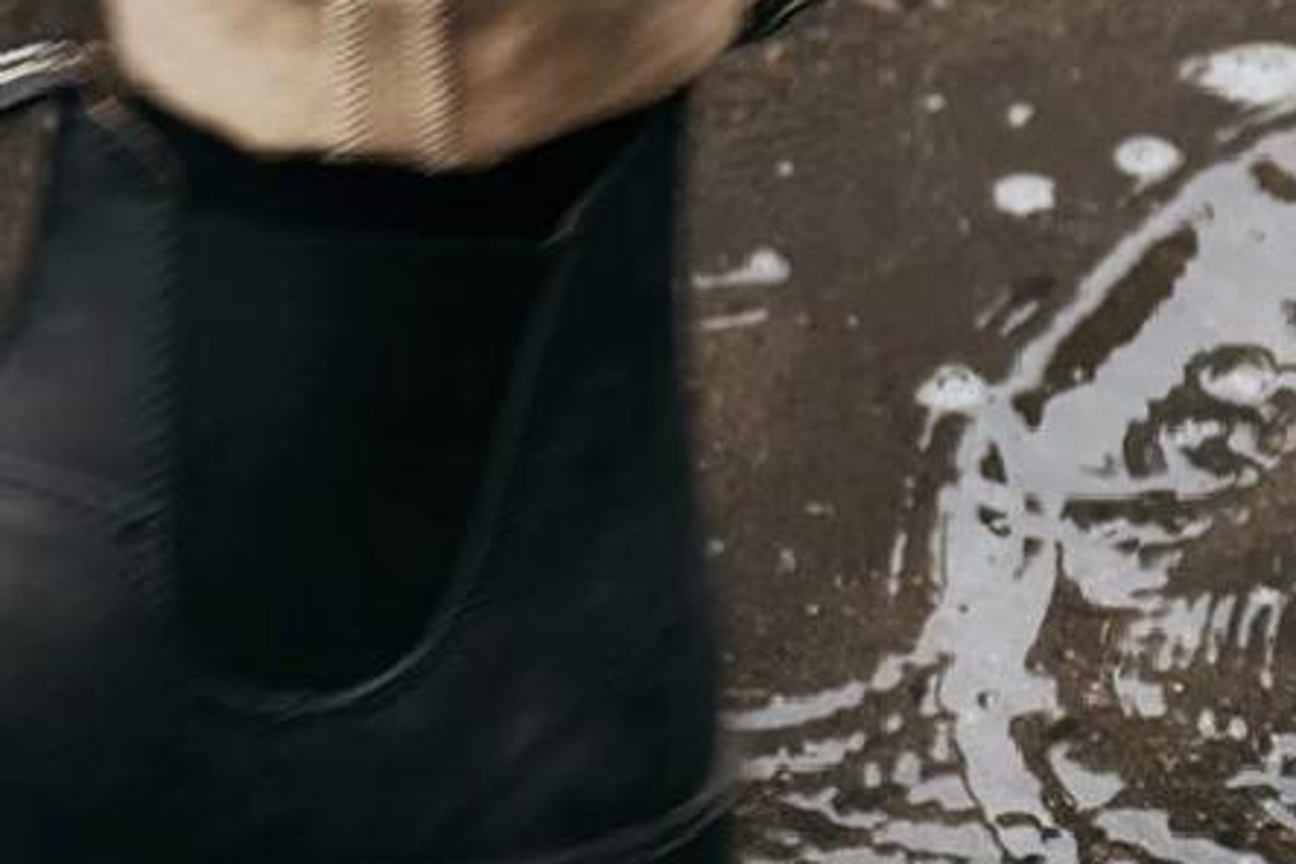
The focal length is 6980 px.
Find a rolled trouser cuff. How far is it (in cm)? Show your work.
Position in the image: (421, 13)
Opposite edges: (115, 21), (742, 7)
Size in pixels = √((742 - 115)² + (21 - 7)²) = 627 px
Real size ≈ 13.4 cm
Distance = focal length × real size / size in pixels = 6980 × 13.4 / 627 = 149.2 cm
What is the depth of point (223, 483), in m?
1.541
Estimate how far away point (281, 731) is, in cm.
156.7
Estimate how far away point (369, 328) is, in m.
1.527
